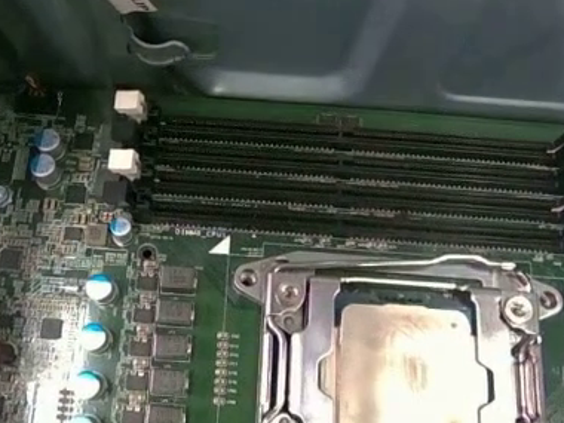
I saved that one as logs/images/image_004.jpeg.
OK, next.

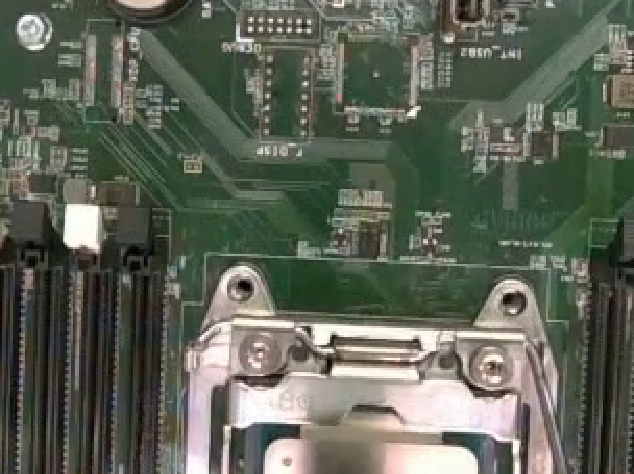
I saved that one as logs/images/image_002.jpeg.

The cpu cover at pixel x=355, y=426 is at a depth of 0.167 metres.
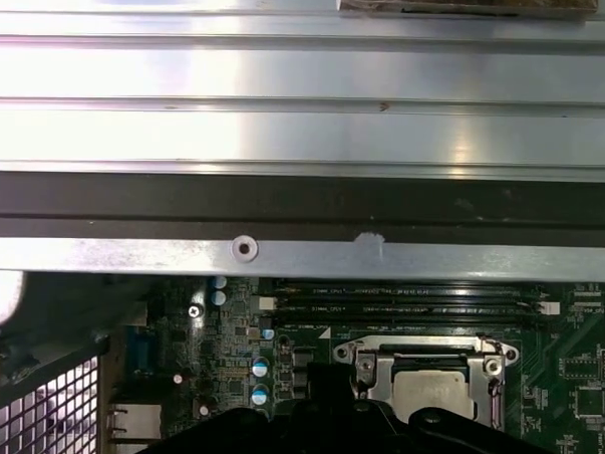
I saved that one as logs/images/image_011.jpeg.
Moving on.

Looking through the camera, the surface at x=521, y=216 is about 0.073 metres away.
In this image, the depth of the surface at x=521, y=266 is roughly 0.073 metres.
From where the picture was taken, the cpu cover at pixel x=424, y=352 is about 0.218 metres away.
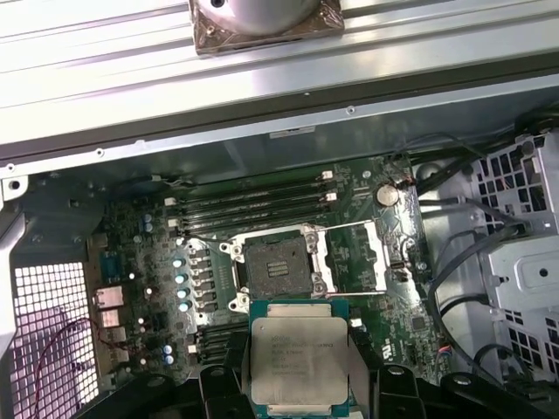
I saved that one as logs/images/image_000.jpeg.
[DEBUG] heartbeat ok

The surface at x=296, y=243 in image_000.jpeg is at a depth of 0.326 metres.
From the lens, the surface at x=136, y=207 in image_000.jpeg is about 0.334 metres away.
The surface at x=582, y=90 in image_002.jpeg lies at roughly 0.170 metres from the camera.
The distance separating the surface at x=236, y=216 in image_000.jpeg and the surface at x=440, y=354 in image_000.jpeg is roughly 0.228 metres.
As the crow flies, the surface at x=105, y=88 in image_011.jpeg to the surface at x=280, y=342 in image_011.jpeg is 0.191 metres.
